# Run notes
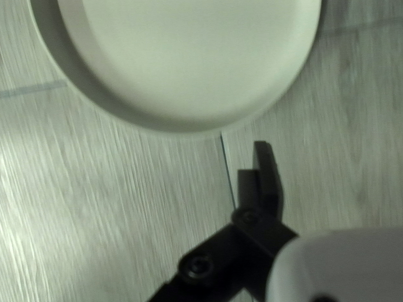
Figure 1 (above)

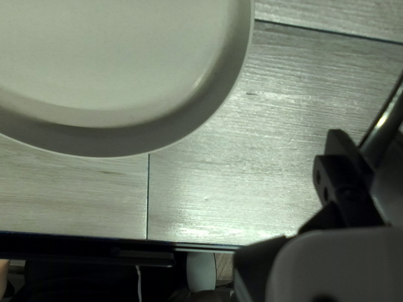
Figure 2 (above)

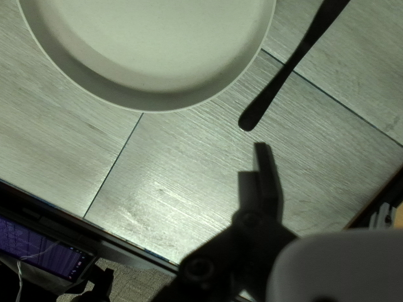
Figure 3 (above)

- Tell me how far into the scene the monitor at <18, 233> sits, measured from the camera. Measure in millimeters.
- 469 mm
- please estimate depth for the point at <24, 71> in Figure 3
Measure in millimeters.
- 391 mm
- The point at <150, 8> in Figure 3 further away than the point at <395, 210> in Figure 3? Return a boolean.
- false
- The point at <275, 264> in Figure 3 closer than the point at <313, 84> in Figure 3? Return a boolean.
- true
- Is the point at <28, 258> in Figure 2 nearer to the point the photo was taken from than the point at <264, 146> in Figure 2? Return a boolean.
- false
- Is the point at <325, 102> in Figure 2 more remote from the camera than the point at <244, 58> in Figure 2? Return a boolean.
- true
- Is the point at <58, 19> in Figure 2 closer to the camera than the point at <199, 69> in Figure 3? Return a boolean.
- true
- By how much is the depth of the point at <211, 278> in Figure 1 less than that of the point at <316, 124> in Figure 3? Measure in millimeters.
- 298 mm
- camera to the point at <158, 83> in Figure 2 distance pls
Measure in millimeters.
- 284 mm
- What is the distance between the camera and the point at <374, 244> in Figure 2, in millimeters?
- 76 mm
